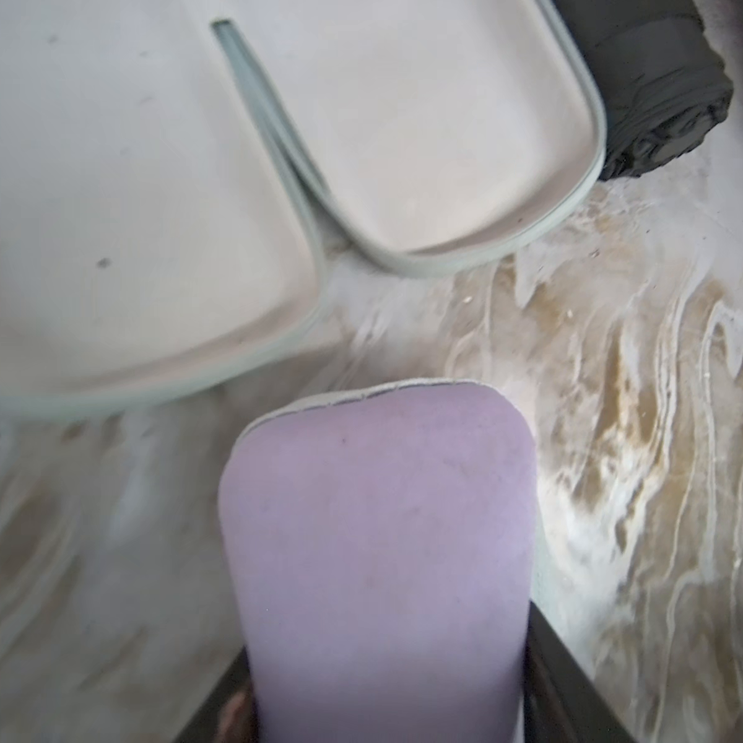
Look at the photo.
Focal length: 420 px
fingertips to the open mint-edged sleeve near x=81, y=193, forward component along the tool axis only, in cm? Just the number.
Answer: 6.3
fingertips to the black umbrella near x=654, y=85, forward component along the tool axis only, in cm? Just the number.
Answer: 10.0
how far to strafe and how far to raise or lower to aim at the open mint-edged sleeve near x=81, y=193
(Unit: cm) Just the number. Count right and down as positive.
Answer: -9.1, -8.1
how far should the hand go to the side and up or down to be in front of the black umbrella near x=654, y=85
(Unit: cm) Just the number. Count right and down as positive.
Answer: 8.0, -10.9
